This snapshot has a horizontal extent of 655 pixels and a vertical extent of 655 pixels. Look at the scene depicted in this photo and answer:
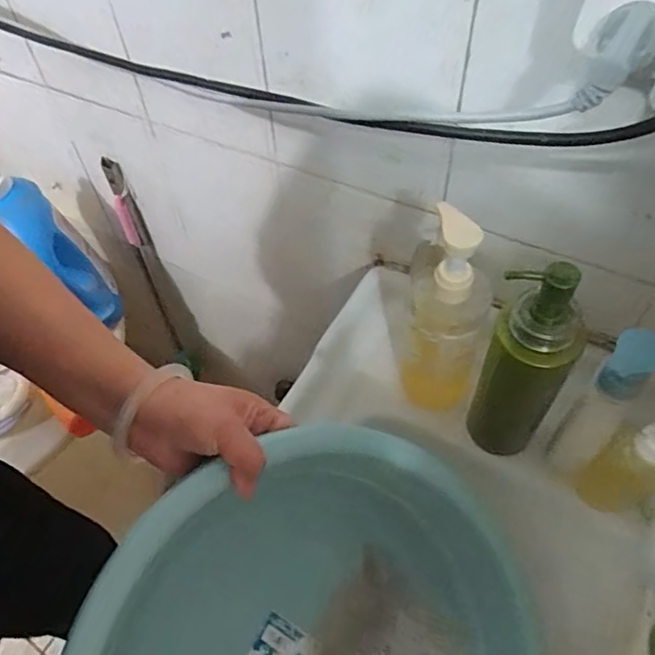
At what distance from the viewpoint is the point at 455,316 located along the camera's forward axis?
0.444m

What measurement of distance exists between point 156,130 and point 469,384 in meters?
0.508

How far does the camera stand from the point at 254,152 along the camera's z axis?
2.057 feet

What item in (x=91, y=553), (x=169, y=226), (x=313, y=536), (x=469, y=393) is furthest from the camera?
(x=169, y=226)

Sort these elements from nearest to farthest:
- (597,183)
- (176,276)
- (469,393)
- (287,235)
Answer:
1. (597,183)
2. (469,393)
3. (287,235)
4. (176,276)

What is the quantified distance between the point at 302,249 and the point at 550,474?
0.398m

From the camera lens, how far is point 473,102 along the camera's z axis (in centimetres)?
45.7

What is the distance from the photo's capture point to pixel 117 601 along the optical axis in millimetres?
333

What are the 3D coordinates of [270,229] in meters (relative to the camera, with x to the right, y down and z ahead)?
(-0.079, -0.136, 0.737)

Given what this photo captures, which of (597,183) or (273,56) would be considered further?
(273,56)

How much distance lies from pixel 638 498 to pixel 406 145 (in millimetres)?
363

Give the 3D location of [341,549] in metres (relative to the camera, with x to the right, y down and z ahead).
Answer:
(0.012, 0.201, 0.503)

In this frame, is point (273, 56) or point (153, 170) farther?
point (153, 170)

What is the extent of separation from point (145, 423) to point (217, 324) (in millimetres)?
633

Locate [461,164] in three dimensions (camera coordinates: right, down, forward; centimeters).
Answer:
(12.0, -14.7, 49.1)

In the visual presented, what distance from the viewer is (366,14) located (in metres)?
0.449

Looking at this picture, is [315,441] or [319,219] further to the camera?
[319,219]

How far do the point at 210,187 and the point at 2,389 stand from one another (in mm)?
421

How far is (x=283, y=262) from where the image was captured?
776 mm

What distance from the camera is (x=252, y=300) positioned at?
889mm

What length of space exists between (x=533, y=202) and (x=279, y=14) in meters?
0.284

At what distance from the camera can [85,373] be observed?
1.175 ft

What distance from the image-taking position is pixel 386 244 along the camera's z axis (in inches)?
24.14
